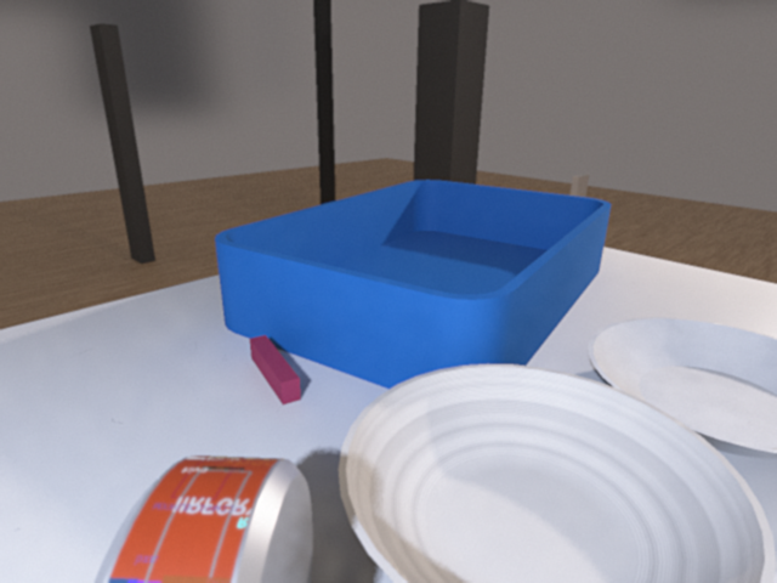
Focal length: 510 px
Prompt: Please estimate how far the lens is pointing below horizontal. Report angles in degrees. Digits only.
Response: 22

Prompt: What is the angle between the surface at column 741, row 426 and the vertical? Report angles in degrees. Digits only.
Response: 90

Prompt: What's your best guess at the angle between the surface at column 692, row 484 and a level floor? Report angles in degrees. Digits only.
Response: 52

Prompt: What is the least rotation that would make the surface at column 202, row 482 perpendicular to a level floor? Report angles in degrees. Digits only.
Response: 82

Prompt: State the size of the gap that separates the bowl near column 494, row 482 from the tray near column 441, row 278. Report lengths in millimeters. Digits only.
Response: 10

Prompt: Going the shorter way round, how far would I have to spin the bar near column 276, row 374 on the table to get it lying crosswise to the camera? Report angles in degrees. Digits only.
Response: 60

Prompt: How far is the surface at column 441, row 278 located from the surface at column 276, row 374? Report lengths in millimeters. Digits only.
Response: 225

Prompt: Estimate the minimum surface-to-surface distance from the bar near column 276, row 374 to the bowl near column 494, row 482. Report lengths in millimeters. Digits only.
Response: 71

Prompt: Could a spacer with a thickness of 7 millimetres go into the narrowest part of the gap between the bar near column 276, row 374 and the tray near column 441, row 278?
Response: Yes

